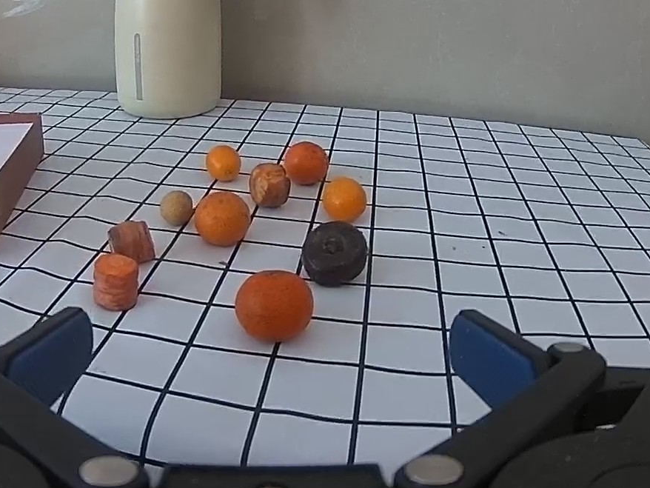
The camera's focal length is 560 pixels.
Operator: 2.6 cm of clearance, enough for the dark round fruit seen at 335,252?
(A) Yes
(B) No
Robot: B
Operator: Could you estimate how far the pale small ball fruit seen at 175,206 is from the camera?
(A) 21.8 cm
(B) 79.7 cm
(C) 41.7 cm
Robot: C
Operator: Nearer to camera: the cream thermos jug, or the brown chunk?
(A) the cream thermos jug
(B) the brown chunk
Robot: B
Operator: How far is the dark round fruit seen at 335,252 from me, looking through this camera?
(A) 77.2 cm
(B) 35.2 cm
Robot: B
